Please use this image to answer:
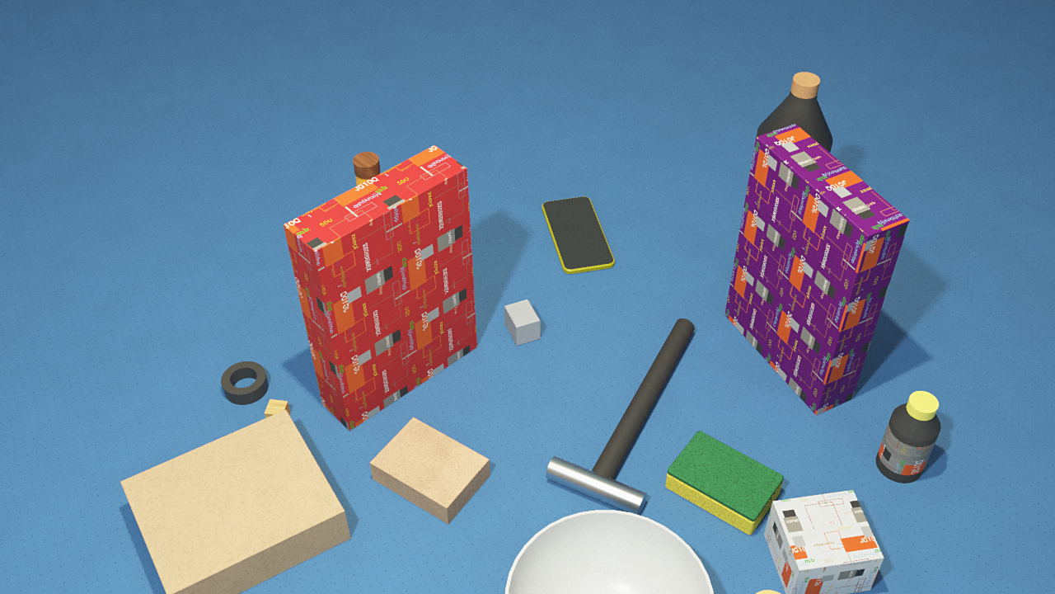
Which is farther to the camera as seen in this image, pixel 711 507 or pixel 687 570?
pixel 711 507

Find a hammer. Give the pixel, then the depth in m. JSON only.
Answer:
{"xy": [625, 434], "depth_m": 1.216}

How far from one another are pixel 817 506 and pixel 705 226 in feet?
1.689

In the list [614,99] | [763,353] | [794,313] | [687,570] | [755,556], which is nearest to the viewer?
[687,570]

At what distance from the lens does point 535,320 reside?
1.330 metres

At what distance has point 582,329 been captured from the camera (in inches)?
53.83

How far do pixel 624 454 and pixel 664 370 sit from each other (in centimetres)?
13.2

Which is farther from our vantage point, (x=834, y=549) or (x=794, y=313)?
(x=794, y=313)

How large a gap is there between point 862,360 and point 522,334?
404mm

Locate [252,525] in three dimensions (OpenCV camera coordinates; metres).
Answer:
(-0.281, 0.234, 1.100)

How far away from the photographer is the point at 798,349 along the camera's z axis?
1252 millimetres

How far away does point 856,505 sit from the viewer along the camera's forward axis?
3.616ft

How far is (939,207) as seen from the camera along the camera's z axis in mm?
1534

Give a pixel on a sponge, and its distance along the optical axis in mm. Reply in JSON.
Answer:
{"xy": [724, 482], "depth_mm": 1160}

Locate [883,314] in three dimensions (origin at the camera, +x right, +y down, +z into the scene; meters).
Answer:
(0.459, 0.023, 1.383)

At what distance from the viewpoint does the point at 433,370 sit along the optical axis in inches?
51.39

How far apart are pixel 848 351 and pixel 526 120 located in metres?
0.694

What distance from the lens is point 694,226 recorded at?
1.508 m

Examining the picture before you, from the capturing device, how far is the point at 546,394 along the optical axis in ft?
4.235
